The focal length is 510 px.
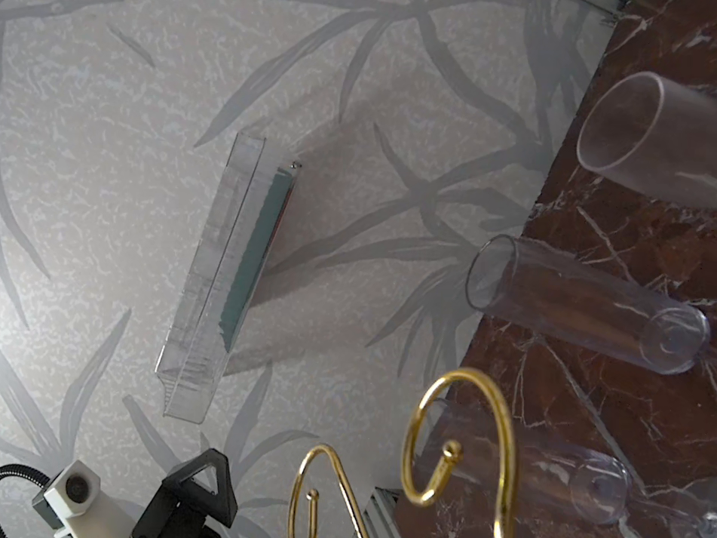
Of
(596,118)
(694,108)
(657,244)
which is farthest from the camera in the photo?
(657,244)

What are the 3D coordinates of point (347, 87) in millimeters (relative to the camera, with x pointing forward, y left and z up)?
(720, 23, 227)

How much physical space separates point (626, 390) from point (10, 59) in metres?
0.768

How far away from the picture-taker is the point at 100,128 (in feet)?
2.066

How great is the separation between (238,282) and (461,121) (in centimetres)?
37.2

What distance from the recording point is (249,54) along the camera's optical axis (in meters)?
0.672

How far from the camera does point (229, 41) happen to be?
662 millimetres

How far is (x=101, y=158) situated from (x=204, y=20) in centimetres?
21.5

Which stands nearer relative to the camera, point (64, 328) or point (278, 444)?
point (64, 328)

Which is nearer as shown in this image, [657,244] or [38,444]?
[657,244]

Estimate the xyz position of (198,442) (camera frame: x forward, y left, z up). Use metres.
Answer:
(0.763, 0.254, -0.260)

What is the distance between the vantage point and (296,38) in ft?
2.256

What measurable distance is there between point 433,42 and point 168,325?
0.515 m

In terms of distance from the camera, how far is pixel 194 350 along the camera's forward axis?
72.5 centimetres

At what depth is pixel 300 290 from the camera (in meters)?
0.761

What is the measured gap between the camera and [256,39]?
0.672m

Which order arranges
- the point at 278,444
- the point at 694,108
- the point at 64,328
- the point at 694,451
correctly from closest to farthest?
the point at 694,108 → the point at 694,451 → the point at 64,328 → the point at 278,444

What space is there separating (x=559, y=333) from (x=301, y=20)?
0.509 meters

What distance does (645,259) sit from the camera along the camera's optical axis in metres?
0.580

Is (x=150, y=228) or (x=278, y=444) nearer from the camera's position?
(x=150, y=228)

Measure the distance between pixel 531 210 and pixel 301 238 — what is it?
0.304 meters

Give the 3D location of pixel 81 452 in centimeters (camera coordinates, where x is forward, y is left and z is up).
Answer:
(70.9, 43.2, -27.1)

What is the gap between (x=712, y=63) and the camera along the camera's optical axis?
0.599 metres
